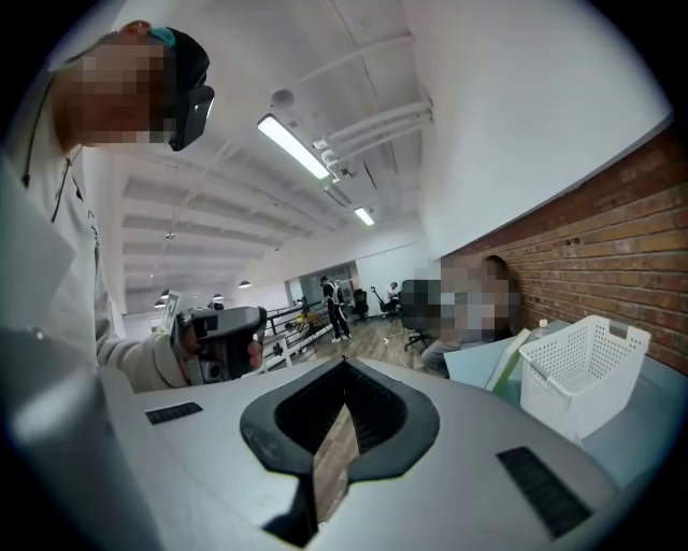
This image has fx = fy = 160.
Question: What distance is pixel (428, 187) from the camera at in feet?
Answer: Around 8.6ft

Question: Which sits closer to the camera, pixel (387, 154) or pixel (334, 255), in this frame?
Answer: Pixel (387, 154)

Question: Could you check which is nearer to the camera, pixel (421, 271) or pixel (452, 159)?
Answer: Pixel (452, 159)

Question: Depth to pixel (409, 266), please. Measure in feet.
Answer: Around 16.1ft

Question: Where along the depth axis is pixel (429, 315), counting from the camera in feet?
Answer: Around 7.6ft

